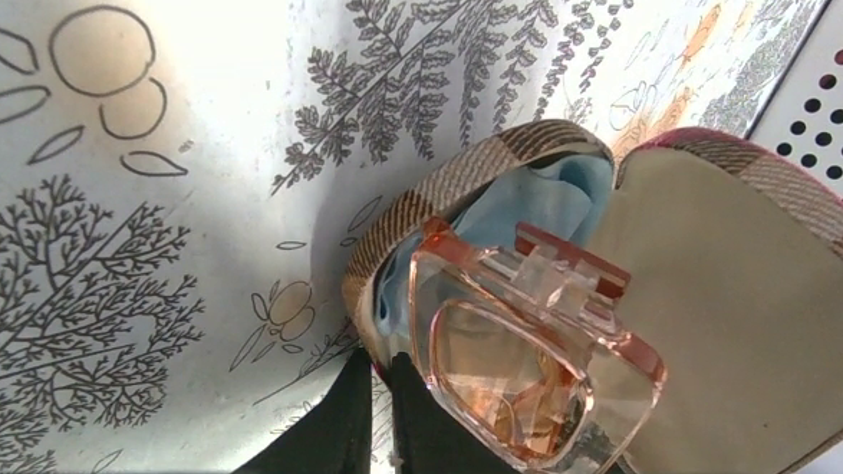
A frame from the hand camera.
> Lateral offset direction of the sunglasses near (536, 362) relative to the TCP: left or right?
right
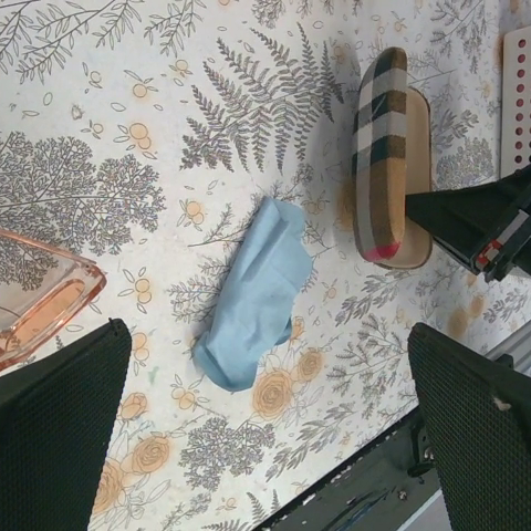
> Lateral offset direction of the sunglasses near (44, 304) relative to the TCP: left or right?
left
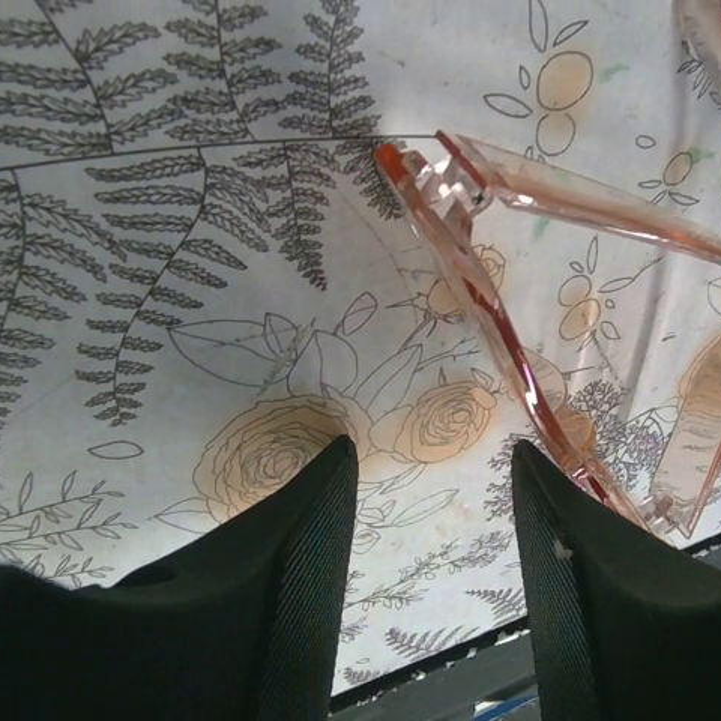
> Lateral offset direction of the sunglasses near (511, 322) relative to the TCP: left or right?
right
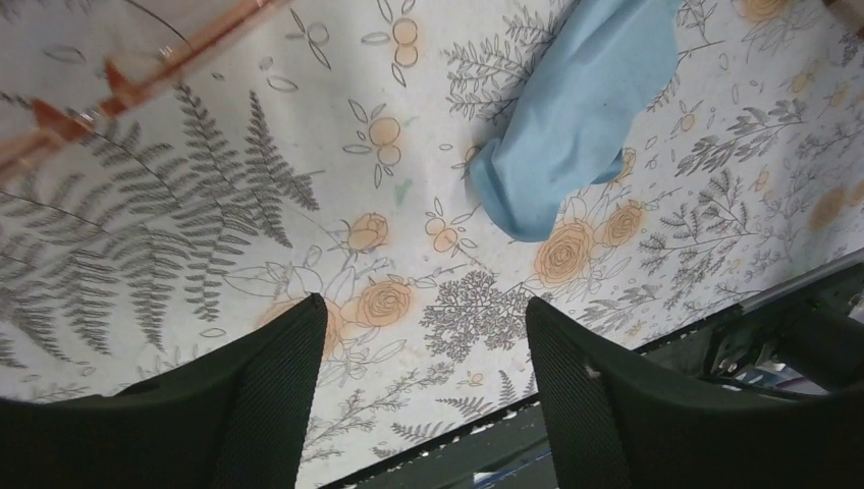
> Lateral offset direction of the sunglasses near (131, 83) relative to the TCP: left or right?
left
